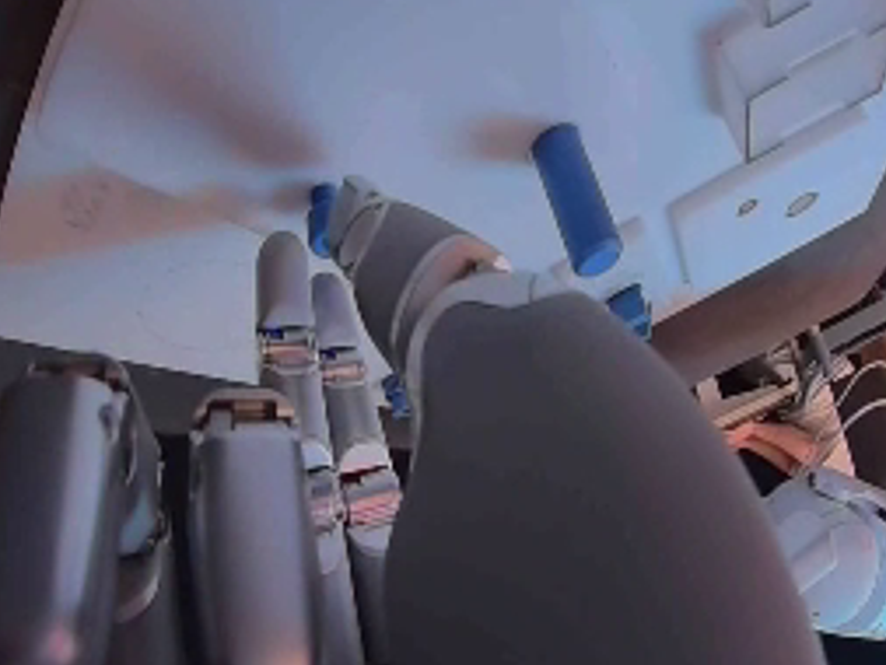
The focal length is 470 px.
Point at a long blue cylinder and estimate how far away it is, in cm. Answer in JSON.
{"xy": [579, 208], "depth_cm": 12.9}
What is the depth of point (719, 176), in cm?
19.9
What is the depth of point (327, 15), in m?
0.099
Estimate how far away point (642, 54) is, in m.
0.131
